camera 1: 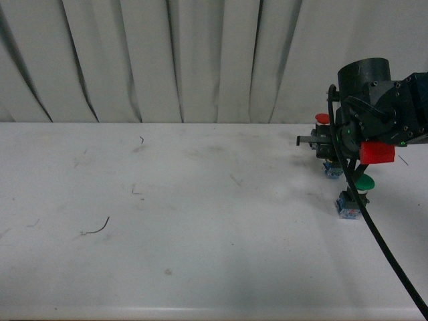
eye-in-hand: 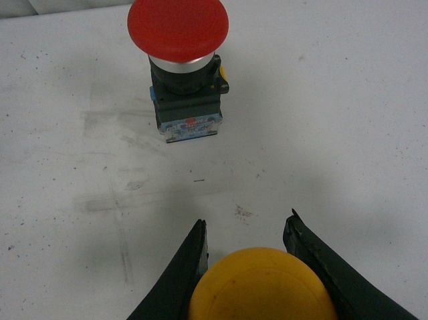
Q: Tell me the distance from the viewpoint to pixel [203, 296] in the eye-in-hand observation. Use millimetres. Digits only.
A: 64
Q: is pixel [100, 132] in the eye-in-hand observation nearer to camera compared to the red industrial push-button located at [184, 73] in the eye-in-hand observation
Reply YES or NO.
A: NO.
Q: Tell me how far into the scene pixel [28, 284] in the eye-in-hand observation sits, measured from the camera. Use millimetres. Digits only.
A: 129
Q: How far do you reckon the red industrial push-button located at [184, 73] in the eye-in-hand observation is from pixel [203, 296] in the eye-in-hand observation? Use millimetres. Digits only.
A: 83
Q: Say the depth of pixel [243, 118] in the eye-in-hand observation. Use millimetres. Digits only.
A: 171
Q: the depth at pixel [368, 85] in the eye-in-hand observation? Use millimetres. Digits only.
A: 186
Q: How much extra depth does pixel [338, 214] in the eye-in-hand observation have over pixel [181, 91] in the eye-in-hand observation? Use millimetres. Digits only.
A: 27
